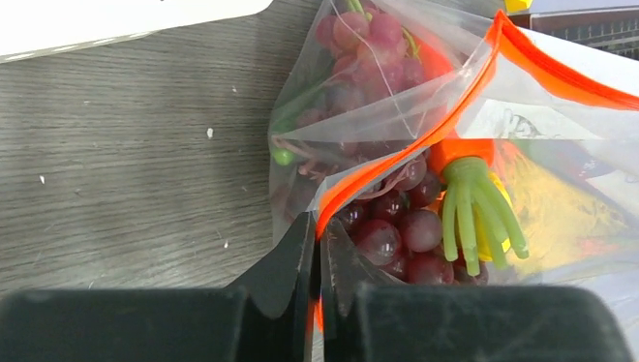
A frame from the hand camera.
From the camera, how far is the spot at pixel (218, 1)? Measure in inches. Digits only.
5.1
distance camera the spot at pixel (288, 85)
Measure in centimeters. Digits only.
25.9
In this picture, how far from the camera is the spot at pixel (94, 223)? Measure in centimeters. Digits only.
18.5
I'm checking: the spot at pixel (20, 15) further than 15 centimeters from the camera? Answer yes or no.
no
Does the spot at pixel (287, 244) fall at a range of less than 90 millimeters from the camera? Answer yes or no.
no
